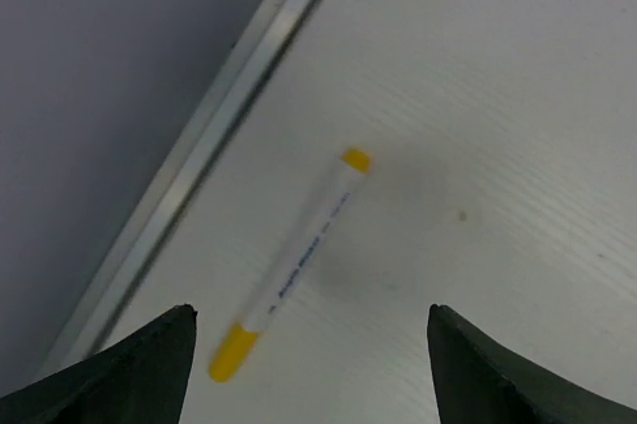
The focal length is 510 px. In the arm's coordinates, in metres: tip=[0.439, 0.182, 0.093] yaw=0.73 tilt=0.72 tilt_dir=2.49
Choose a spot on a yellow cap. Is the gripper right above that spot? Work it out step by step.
Yellow cap: pixel (239, 341)
Spot straight below the gripper: (354, 263)
Gap right in the image ≈ -0.053 m
Gap up in the image ≈ -0.038 m
Image right, in the arm's axes = (cos(yaw), sin(yaw)) = (cos(0.73), sin(0.73)) = (0.745, 0.667)
Image up, in the arm's axes = (-sin(yaw), cos(yaw)) = (-0.667, 0.745)
Move = gap right × image right + gap up × image up = -0.053 × (0.745, 0.667) + (-0.038) × (-0.667, 0.745) = (-0.014, -0.064) m
Target = tip + move = (0.439, 0.182) + (-0.014, -0.064) = (0.425, 0.118) m
Distance to move = √((-0.014)² + (-0.064)²) = 0.066 m
Lined up (within 0.02 m)? 0.066 ≥ 0.02, so no
